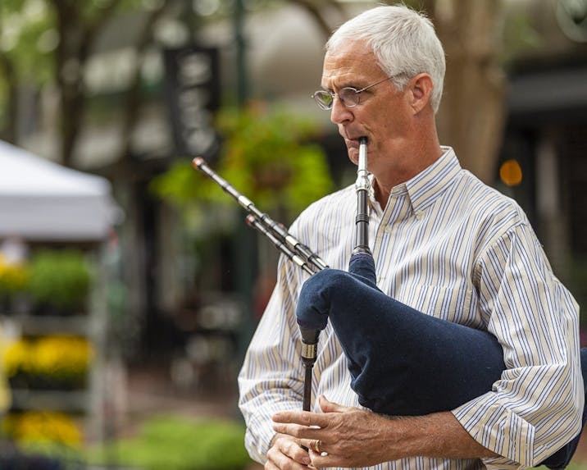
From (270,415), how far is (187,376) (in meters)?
25.6

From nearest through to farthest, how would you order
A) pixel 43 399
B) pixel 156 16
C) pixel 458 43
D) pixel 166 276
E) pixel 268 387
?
pixel 268 387
pixel 458 43
pixel 43 399
pixel 156 16
pixel 166 276

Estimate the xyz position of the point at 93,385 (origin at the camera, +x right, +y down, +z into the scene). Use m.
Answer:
(-1.66, 1.25, 17.12)

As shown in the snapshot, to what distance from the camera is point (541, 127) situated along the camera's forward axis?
1113 inches

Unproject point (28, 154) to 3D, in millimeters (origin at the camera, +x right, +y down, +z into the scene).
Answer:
(-2225, -674, 17297)

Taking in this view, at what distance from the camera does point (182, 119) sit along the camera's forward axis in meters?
20.9

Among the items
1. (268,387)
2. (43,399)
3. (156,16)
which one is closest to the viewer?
(268,387)

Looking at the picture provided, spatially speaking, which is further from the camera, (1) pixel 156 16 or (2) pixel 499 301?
(1) pixel 156 16

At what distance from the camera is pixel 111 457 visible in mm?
16703

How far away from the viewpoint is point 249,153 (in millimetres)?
17406

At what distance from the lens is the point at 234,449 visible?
50.0 ft

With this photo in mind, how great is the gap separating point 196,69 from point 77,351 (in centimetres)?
534

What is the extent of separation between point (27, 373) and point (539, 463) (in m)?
13.1

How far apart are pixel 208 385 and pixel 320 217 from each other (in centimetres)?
2439

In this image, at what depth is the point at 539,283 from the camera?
12.9 ft

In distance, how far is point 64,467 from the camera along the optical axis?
477 inches

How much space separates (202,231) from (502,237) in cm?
3762

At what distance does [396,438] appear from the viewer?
3898 millimetres

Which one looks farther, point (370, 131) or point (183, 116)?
point (183, 116)

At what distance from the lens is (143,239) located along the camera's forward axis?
46.2 meters

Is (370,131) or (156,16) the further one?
(156,16)

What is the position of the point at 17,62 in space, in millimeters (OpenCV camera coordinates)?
(-4432, -2766, 33125)

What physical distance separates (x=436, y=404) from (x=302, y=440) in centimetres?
41
